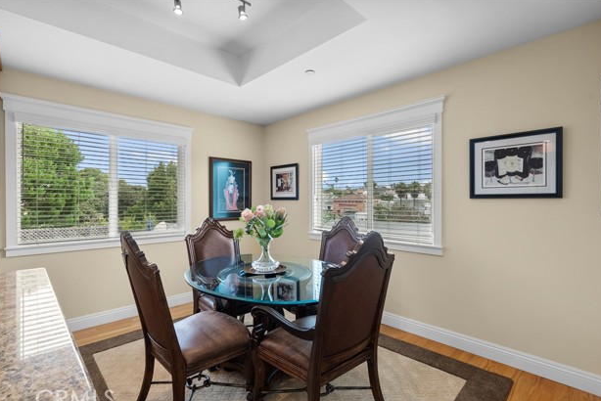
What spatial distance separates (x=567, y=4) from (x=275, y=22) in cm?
200

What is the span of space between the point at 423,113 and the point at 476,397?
234 cm

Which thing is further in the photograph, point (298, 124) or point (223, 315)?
point (298, 124)

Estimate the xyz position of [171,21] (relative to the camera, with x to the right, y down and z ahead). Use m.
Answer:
(-1.07, -1.49, 2.51)

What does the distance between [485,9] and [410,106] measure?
1.08 m

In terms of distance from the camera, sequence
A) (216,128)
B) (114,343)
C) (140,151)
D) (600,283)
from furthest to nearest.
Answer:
(216,128)
(140,151)
(114,343)
(600,283)

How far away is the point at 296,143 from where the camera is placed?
4248 mm

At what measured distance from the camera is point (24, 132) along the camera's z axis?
9.14 ft

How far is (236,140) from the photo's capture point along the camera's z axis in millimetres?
4406

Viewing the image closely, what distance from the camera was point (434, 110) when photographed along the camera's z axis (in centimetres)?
283

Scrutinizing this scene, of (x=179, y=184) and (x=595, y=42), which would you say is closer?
(x=595, y=42)

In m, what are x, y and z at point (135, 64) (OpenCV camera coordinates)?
(-1.43, -1.18, 2.62)

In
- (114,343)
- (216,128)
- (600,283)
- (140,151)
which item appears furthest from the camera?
(216,128)

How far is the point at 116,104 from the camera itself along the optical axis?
10.9 feet

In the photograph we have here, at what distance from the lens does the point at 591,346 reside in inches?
81.5

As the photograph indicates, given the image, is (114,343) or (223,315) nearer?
(223,315)

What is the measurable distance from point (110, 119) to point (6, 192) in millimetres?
1141

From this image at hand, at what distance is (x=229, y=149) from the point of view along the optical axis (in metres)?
4.33

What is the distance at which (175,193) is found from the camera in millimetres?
3840

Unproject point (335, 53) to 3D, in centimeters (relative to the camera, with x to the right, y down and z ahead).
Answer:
(28, -120, 246)

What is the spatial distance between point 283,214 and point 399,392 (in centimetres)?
152

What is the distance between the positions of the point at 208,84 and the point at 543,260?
10.9ft

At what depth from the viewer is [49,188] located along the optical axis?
2.90 m
